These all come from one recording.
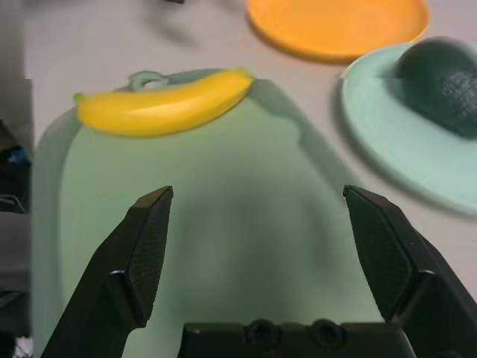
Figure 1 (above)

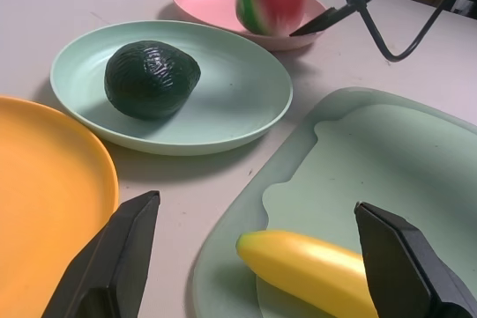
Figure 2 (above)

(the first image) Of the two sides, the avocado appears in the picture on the right.
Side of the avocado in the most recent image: left.
